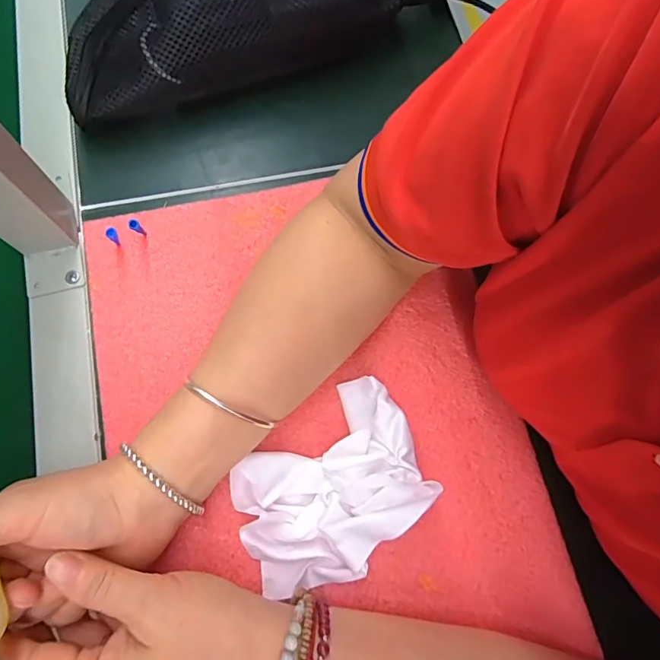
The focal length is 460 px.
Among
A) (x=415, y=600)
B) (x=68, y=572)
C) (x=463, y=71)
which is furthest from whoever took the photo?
(x=415, y=600)

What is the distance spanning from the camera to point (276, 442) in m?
0.30

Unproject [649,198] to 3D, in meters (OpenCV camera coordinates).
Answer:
(0.102, -0.043, 0.152)

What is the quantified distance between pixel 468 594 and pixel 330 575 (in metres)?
0.08

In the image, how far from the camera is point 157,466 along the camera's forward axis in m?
0.24

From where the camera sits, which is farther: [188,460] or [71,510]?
[188,460]

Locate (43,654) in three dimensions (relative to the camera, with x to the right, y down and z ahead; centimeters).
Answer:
(-13.2, 14.8, 21.0)

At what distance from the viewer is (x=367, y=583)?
0.29 metres

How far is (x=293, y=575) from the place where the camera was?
28.1cm

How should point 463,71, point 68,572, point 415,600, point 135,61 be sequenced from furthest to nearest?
1. point 135,61
2. point 415,600
3. point 68,572
4. point 463,71

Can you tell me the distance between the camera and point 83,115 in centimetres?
32.3

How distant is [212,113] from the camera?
35.4 centimetres

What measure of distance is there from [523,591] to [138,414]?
0.26 metres

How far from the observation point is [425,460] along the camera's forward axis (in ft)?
1.01

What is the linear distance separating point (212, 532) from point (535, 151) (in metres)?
0.27

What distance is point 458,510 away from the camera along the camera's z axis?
30.2 centimetres

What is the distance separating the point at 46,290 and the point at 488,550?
0.34m

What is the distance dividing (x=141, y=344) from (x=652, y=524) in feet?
0.98

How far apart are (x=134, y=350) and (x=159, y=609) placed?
0.514ft

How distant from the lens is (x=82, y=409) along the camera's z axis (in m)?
0.30

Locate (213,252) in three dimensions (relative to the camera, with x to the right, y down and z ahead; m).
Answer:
(-0.086, -0.058, 0.326)

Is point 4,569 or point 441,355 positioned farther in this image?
point 441,355

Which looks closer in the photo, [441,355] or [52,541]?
[52,541]
